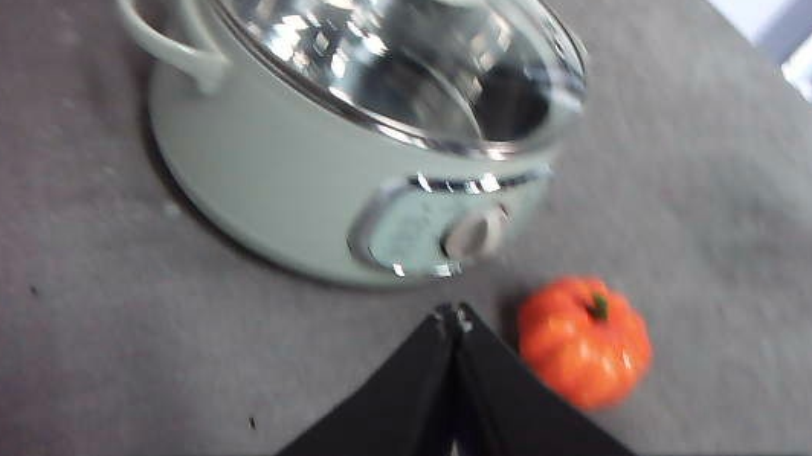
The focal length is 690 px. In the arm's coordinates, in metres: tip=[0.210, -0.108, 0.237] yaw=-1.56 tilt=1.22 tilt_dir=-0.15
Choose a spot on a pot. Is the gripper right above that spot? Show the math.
Pot: at (341, 110)
Going straight down, the gripper lands: below the image
Error right in the image ~ -0.014 m
Error up in the image ~ 0.176 m
Image right, in the arm's axes = (cos(yaw), sin(yaw)) = (cos(-1.56), sin(-1.56)) = (0.011, -1.000)
Image up, in the arm's axes = (-sin(yaw), cos(yaw)) = (1.000, 0.011)
Move = error right * image right + error up * image up = -0.014 * (0.011, -1.000) + 0.176 * (1.000, 0.011) = (0.176, 0.016) m
New position = tip + move = (0.210, -0.108) + (0.176, 0.016) = (0.386, -0.092) m
Length of the move = sqrt(0.176**2 + 0.016**2) = 0.177 m
Lined up (within 0.02 m)? 0.177 >= 0.02, so no
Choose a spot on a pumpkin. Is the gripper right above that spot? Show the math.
Pumpkin: at (585, 342)
Going straight down, the gripper lands: below the image
Error right in the image ~ 0.167 m
Error up in the image ~ 0.159 m
Image right, in the arm's axes = (cos(yaw), sin(yaw)) = (cos(-1.56), sin(-1.56)) = (0.011, -1.000)
Image up, in the arm's axes = (-sin(yaw), cos(yaw)) = (1.000, 0.011)
Move = error right * image right + error up * image up = 0.167 * (0.011, -1.000) + 0.159 * (1.000, 0.011) = (0.161, -0.165) m
New position = tip + move = (0.210, -0.108) + (0.161, -0.165) = (0.371, -0.273) m
Length of the move = sqrt(0.161**2 + (-0.165)**2) = 0.231 m
Lined up (within 0.02 m)? 0.231 >= 0.02, so no
